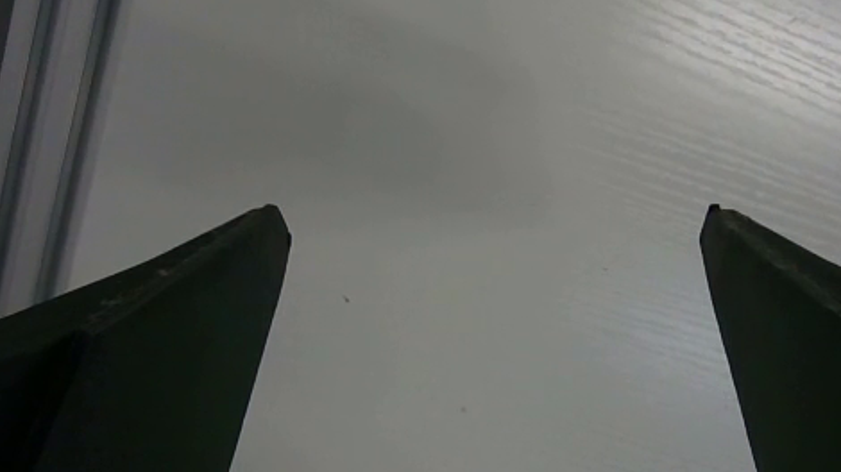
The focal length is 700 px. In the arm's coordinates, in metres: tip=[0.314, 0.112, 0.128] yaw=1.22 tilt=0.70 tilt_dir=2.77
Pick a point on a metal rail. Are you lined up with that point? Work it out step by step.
Metal rail: pixel (50, 25)
Spot straight below the gripper: (498, 126)
Offset right in the image ≈ -0.172 m
Offset up in the image ≈ 0.040 m
Image right, in the arm's axes = (cos(yaw), sin(yaw)) = (cos(1.22), sin(1.22)) = (0.344, 0.939)
Image up, in the arm's axes = (-sin(yaw), cos(yaw)) = (-0.939, 0.344)
Move = offset right × image right + offset up × image up = -0.172 × (0.344, 0.939) + 0.040 × (-0.939, 0.344) = (-0.097, -0.148) m
New position = tip + move = (0.314, 0.112) + (-0.097, -0.148) = (0.217, -0.036) m
Length of the move = √((-0.097)² + (-0.148)²) = 0.177 m
Lined up (within 0.02 m)? 0.177 ≥ 0.02, so no
